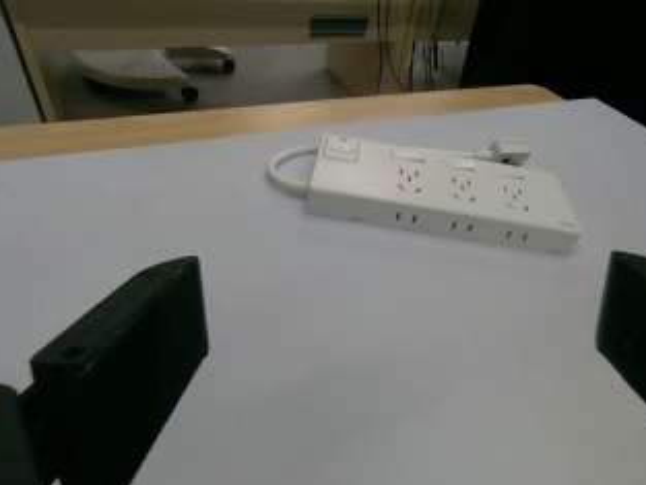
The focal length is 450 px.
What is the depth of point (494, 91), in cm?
66.0
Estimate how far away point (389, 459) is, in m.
0.216
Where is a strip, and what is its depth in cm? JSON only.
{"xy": [444, 190], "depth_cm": 35.4}
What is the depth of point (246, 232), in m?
0.322
